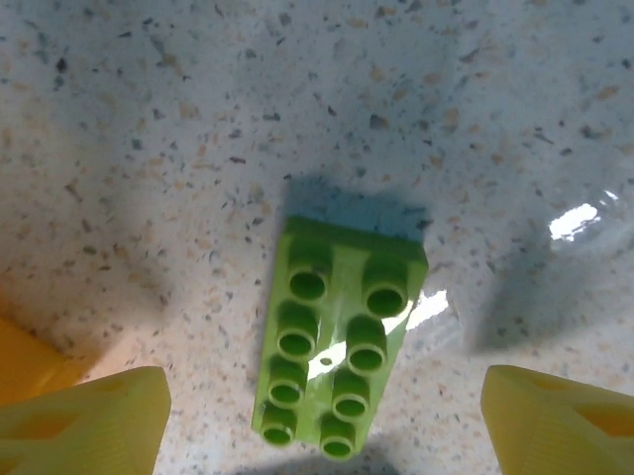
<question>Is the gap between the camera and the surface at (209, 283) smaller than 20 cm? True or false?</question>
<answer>True</answer>
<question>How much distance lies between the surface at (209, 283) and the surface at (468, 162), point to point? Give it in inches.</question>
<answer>Around 2.6 in, point to point.</answer>
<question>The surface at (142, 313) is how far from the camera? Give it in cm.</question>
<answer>The depth is 10.6 cm.</answer>
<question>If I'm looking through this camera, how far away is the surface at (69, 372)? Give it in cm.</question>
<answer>That's 11.6 cm.</answer>
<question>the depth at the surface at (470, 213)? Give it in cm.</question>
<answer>I'd say 8.3 cm.</answer>
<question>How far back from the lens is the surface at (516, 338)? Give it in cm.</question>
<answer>9.7 cm or so.</answer>
